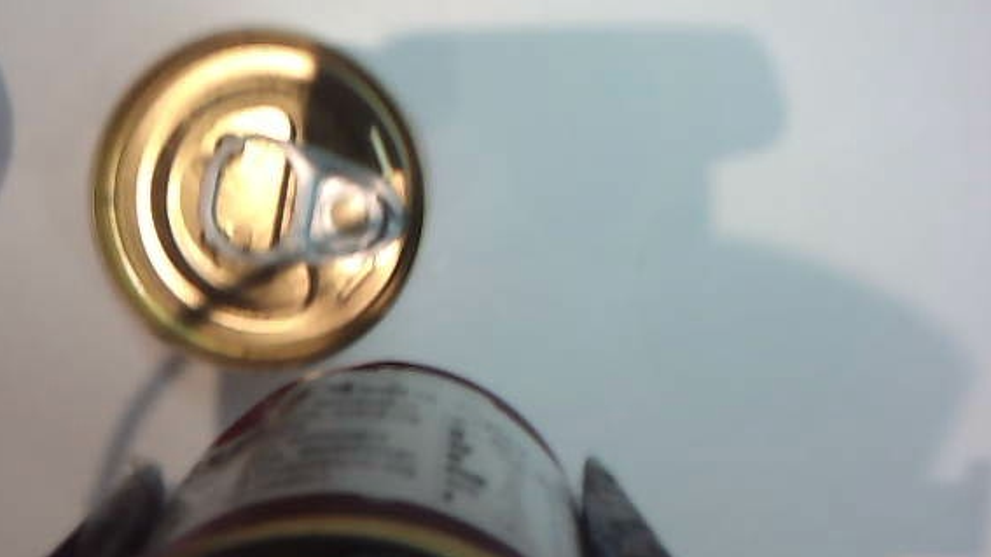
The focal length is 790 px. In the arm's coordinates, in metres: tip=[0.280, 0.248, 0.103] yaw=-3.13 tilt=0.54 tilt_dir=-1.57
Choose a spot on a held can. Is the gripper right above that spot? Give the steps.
Held can: at (366, 465)
Where the gripper would land: (372, 474)
Error right in the image ≈ 0.001 m
Error up in the image ≈ 0.009 m
Image right, in the arm's axes = (cos(yaw), sin(yaw)) = (cos(-3.13), sin(-3.13)) = (-1.000, -0.012)
Image up, in the arm's axes = (-sin(yaw), cos(yaw)) = (0.012, -1.000)
Move = error right · image right + error up · image up = 0.001 · (-1.000, -0.012) + 0.009 · (0.012, -1.000) = (-0.001, -0.009) m
Target = tip + move = (0.280, 0.248) + (-0.001, -0.009) = (0.279, 0.239) m
Distance to move = √((-0.001)² + (-0.009)²) = 0.009 m
Lined up (within 0.02 m)? 0.009 < 0.02, so yes
